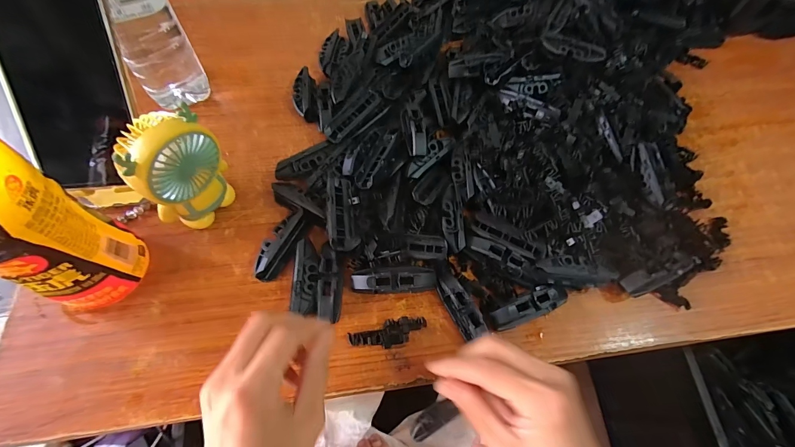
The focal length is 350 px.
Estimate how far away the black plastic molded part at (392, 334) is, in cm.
28.4
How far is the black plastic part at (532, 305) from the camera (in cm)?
29.7
